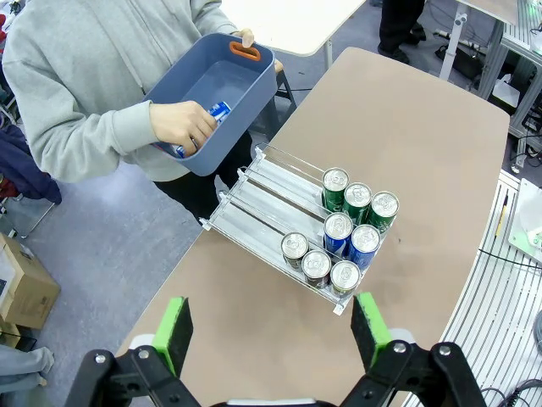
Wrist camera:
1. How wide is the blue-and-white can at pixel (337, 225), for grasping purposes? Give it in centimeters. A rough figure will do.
roughly 5 centimeters
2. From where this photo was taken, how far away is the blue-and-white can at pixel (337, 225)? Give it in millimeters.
roughly 529 millimeters
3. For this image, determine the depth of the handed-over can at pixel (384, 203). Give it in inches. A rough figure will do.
roughly 21 inches
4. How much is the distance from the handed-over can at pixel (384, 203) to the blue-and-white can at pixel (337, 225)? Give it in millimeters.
roughly 98 millimeters
